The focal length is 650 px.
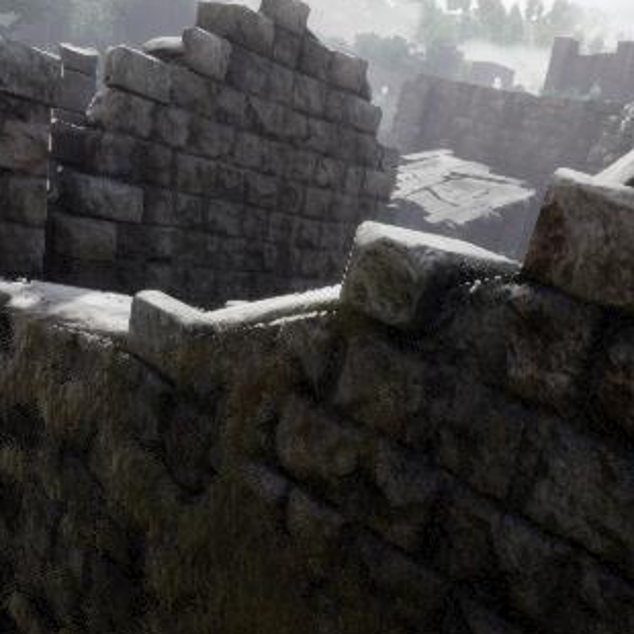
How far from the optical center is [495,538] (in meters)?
2.38

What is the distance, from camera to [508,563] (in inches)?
92.2

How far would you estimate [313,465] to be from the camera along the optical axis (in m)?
3.03

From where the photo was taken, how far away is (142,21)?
1929 inches

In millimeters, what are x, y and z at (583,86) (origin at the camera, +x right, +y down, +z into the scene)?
(18107, -15218, 44723)

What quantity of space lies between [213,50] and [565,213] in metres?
6.19

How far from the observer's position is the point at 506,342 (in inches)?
93.5

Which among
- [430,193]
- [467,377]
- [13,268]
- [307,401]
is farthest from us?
[430,193]

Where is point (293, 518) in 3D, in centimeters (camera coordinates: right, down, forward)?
(-11, 99, 312)

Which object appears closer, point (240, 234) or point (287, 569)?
point (287, 569)

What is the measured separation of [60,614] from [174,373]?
2.27 metres

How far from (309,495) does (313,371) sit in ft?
1.95

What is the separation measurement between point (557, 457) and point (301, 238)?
7395mm

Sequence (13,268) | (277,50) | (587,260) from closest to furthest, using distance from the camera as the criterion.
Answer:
1. (587,260)
2. (13,268)
3. (277,50)

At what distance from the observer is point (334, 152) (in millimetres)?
9374

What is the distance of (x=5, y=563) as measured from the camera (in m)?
5.23

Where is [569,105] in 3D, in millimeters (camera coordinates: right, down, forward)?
(8492, -6929, 22126)

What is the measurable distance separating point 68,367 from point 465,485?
293 centimetres

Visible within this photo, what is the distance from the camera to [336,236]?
9.88m

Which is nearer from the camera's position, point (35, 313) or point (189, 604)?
point (189, 604)

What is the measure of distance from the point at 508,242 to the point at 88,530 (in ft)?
58.9

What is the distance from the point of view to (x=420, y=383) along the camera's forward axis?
263cm

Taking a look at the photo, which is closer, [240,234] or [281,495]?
[281,495]
